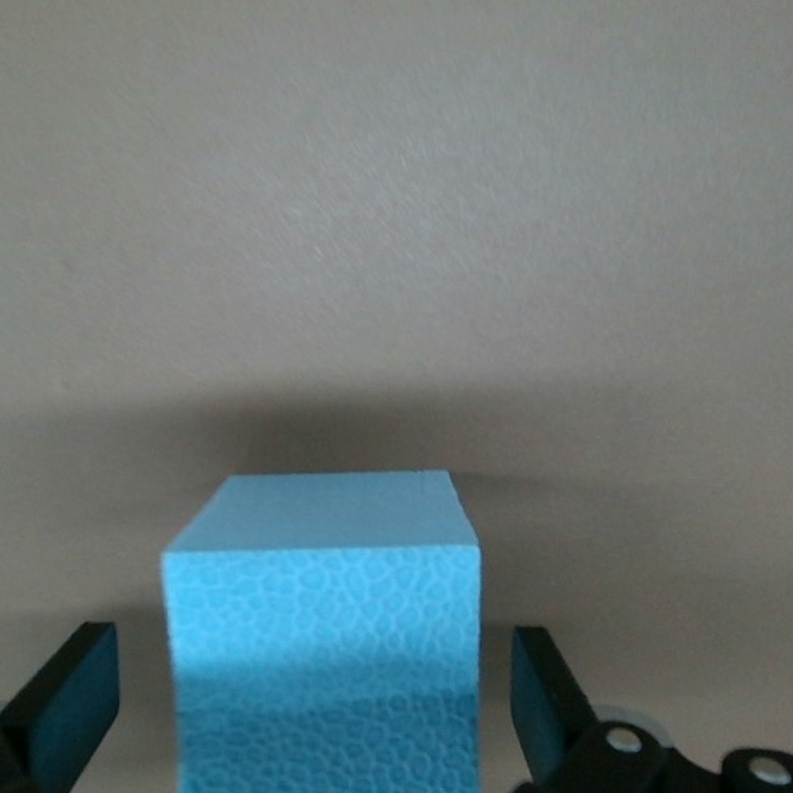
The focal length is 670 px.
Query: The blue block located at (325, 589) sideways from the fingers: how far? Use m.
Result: Right by 0.005 m
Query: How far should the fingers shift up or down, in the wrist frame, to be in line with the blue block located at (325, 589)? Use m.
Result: Up by 0.031 m
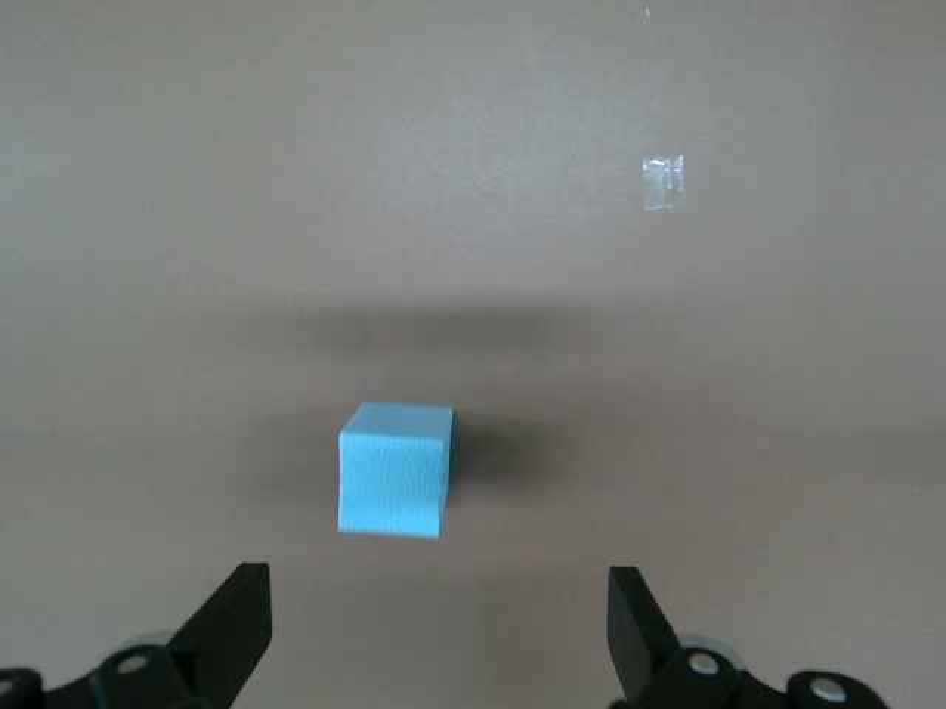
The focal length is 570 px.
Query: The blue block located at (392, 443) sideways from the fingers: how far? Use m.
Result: Left by 0.038 m
